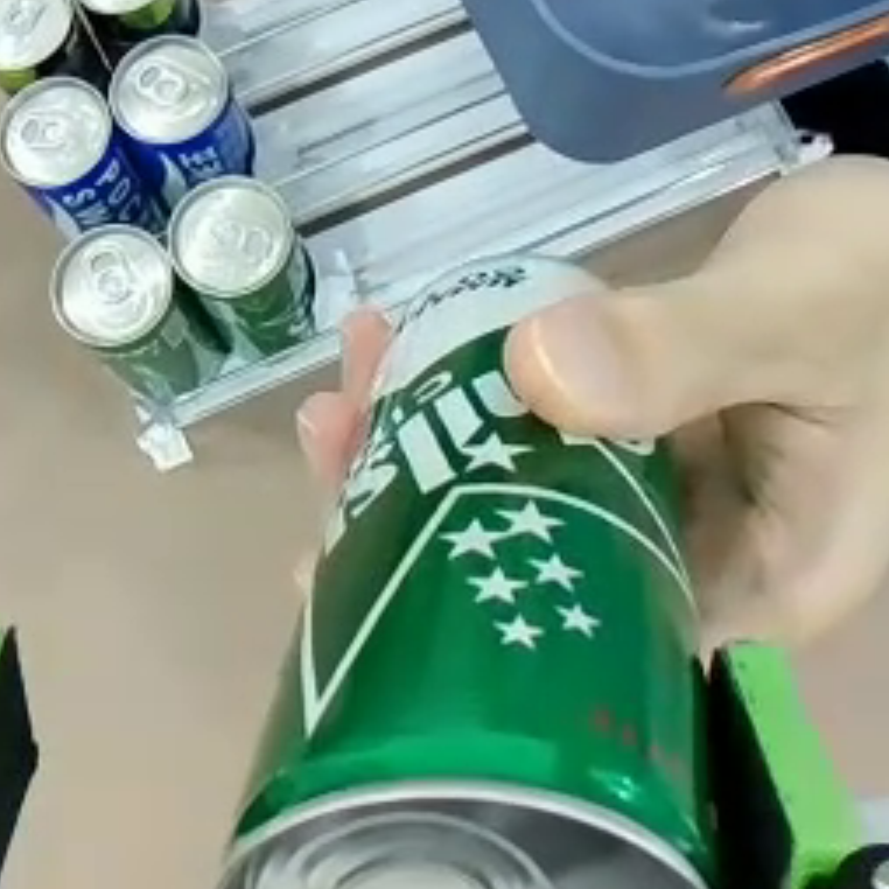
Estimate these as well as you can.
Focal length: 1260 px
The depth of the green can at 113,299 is 50.7 centimetres.
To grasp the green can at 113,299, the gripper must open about 4.4 centimetres.
